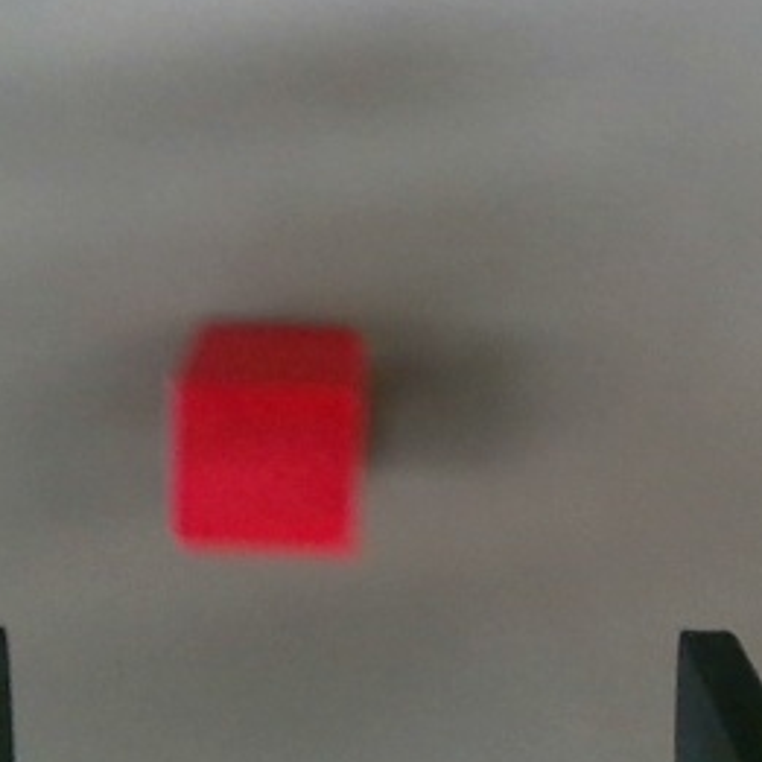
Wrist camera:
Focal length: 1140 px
What's the grasp width for the red block at (270,392) (cm)? Leave out the unit. -> 5.1
What depth does the camera see the red block at (270,392) at (cm)? Leave out the unit. -> 30.6
